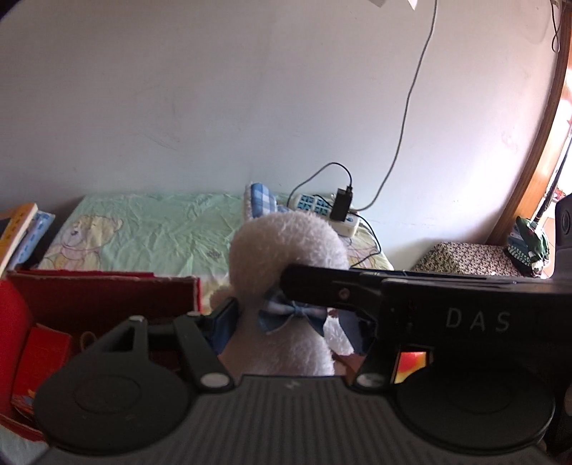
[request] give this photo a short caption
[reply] gripper reaching toward a fluffy plush toy
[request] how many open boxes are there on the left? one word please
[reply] one
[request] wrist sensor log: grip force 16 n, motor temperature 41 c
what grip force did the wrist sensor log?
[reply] 16 n
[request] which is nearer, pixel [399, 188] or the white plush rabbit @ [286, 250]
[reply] the white plush rabbit @ [286, 250]
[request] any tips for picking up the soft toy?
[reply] squeeze it gently around the body and avoid tugging on its bow.
